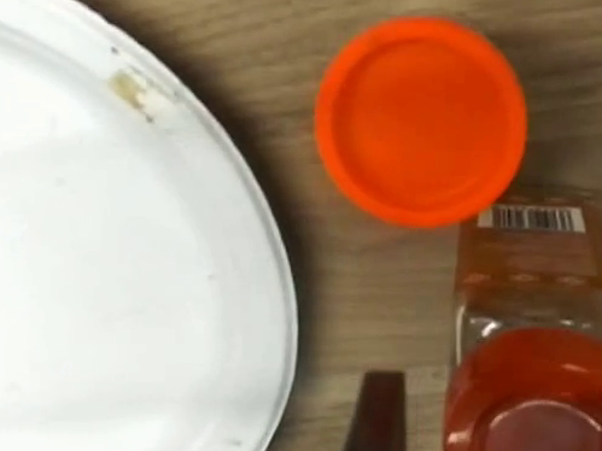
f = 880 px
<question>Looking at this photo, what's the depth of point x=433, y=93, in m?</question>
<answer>0.209 m</answer>
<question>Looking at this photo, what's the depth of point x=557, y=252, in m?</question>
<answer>0.196 m</answer>
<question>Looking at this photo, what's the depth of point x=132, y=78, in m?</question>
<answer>0.259 m</answer>
